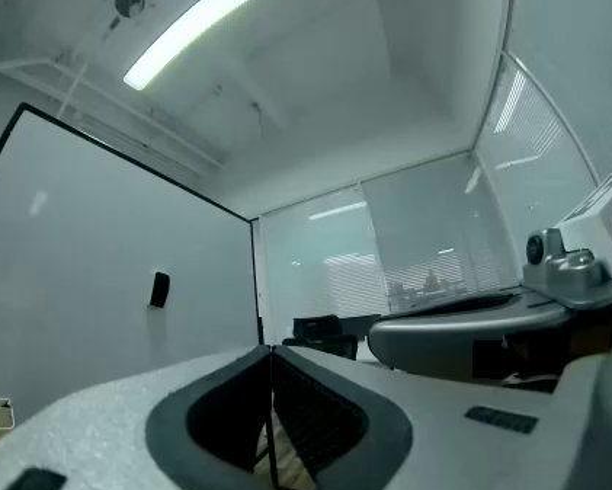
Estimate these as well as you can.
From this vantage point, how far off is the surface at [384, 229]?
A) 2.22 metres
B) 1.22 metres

A

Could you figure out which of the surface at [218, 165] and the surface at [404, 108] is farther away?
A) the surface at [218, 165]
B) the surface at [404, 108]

A

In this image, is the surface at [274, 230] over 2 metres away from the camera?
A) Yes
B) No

A

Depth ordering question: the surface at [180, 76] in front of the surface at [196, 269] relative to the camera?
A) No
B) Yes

A

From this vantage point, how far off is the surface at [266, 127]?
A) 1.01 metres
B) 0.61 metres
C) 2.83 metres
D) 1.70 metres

C

